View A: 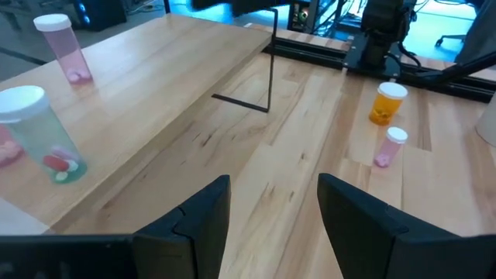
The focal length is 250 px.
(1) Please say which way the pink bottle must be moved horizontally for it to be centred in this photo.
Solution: right
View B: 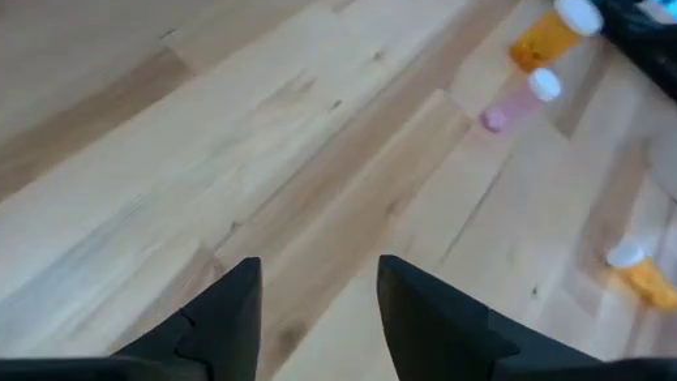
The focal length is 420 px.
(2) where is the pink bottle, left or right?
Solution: right
